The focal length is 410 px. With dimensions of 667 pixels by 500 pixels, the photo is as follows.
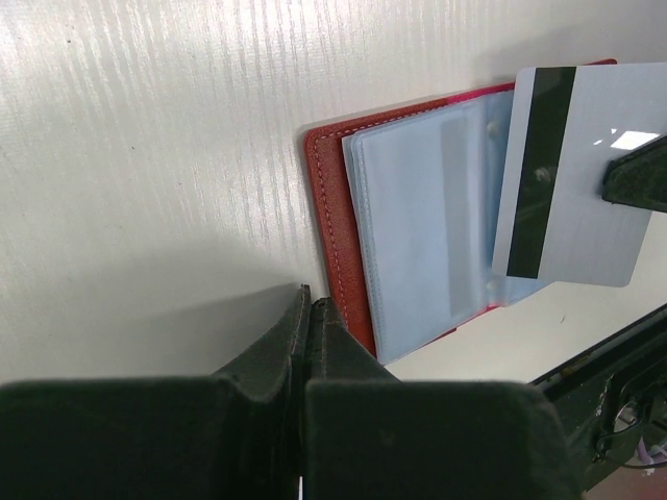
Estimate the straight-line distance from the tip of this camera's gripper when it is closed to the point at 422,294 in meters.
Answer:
0.05

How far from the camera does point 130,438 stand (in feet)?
0.10

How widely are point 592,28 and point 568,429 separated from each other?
0.848 feet

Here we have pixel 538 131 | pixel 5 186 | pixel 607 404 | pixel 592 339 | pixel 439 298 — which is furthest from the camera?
pixel 607 404

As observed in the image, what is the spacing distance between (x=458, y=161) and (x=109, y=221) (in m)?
0.12

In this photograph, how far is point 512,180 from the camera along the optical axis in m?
0.16

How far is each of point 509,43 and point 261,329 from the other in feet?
0.48

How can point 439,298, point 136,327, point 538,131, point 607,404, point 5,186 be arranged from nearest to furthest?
point 5,186
point 136,327
point 538,131
point 439,298
point 607,404

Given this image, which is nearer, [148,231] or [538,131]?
[148,231]

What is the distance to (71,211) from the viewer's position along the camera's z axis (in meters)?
0.11

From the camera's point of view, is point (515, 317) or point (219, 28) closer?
point (219, 28)

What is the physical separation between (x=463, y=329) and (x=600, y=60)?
0.456 feet

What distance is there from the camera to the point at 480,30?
151 mm

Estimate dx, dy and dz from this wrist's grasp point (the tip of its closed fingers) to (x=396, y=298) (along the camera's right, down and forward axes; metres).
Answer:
(0.030, -0.002, 0.012)

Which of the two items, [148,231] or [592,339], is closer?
[148,231]

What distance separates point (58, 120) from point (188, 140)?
0.03 metres

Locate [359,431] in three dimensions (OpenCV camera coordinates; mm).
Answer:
(2, 13, 31)

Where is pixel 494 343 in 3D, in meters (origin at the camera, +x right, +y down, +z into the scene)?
(0.084, 0.047, 0.216)

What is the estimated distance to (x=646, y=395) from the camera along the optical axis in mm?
319

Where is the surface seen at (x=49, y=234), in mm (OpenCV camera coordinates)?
(-77, -5, 108)

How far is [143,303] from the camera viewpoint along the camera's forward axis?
4.93 inches

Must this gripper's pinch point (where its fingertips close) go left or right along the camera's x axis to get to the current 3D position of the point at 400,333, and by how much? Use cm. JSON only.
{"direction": "right", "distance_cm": 3.3}

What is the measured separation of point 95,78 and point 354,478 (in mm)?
114

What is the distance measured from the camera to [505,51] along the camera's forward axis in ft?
0.52

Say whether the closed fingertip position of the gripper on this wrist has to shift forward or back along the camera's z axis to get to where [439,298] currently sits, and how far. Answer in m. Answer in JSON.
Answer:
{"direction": "forward", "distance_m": 0.023}

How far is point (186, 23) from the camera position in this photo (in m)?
0.11

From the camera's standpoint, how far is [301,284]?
0.489 ft
